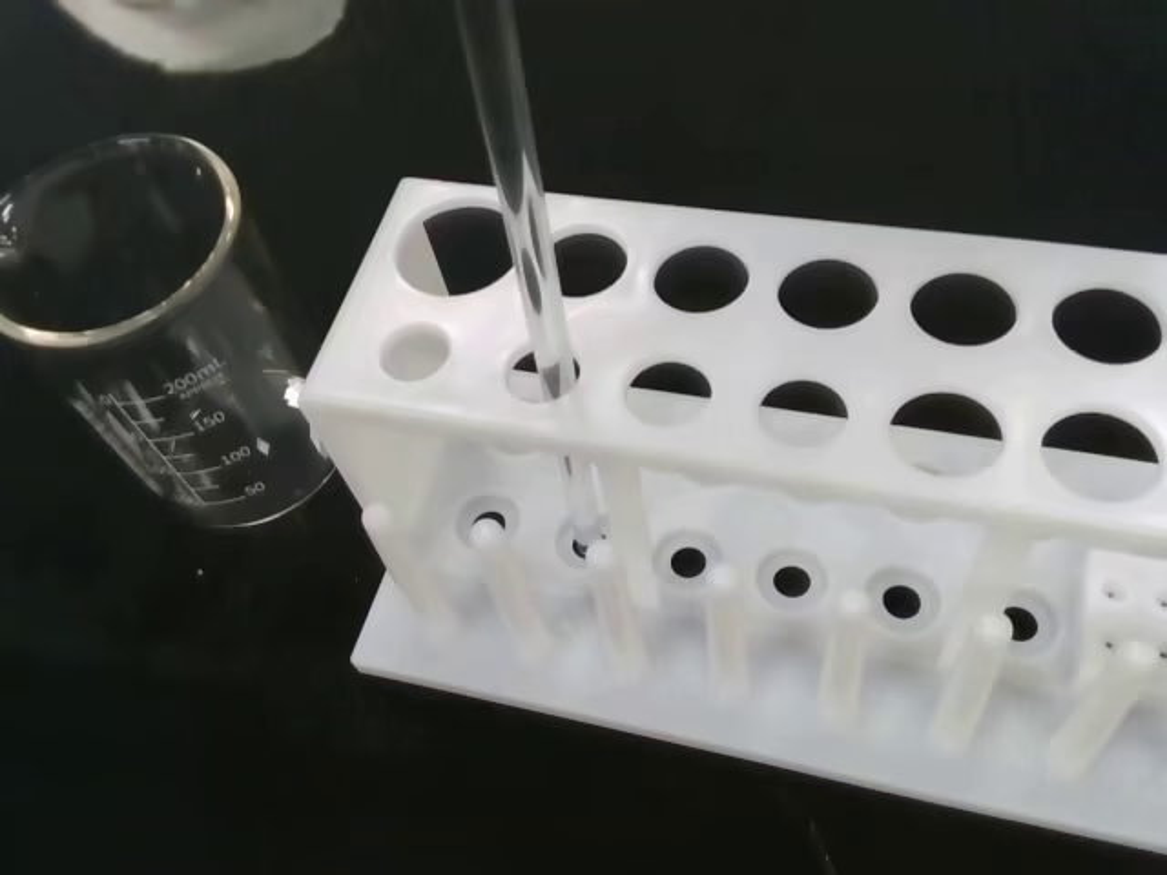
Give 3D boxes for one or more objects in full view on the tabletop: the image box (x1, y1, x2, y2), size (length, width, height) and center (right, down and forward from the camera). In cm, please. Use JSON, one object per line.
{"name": "white object", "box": [1048, 642, 1160, 777], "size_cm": [0.9, 0.8, 6.5], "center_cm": [10.9, 6.2, 24.1]}
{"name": "white object", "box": [932, 614, 1012, 751], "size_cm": [0.9, 0.9, 6.7], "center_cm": [8.4, 5.7, 24.7]}
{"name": "white object", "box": [706, 563, 749, 698], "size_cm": [0.9, 0.9, 6.4], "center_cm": [3.4, 4.9, 26.2]}
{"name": "white object", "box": [821, 591, 872, 727], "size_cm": [1.0, 0.8, 6.2], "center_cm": [5.9, 5.4, 25.6]}
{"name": "white object", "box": [470, 520, 551, 658], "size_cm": [1.0, 0.9, 6.5], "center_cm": [-1.6, 4.1, 27.5]}
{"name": "white object", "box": [587, 541, 647, 678], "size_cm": [0.9, 0.9, 6.5], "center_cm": [1.0, 4.5, 26.7]}
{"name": "white object", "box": [361, 503, 458, 633], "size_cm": [0.9, 0.6, 7.0], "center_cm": [-4.1, 3.7, 27.8]}

